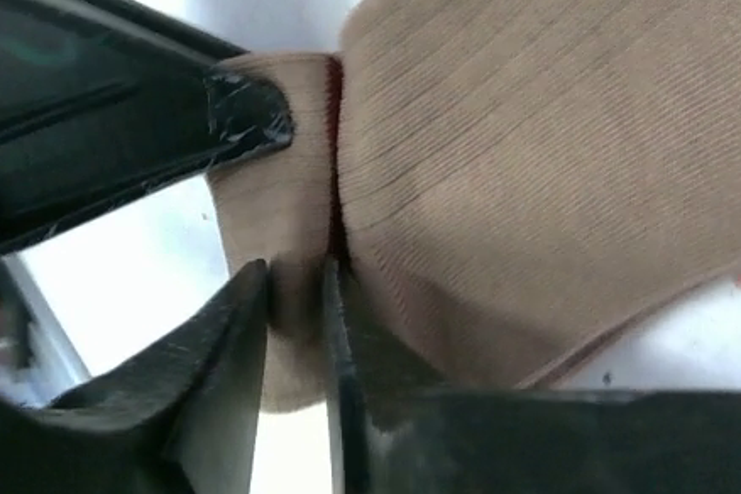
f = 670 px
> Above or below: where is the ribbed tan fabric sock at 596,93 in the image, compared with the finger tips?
above
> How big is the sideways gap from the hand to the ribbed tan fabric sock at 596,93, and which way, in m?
0.053 metres right
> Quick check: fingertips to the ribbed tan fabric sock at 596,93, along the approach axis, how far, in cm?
0.5 centimetres
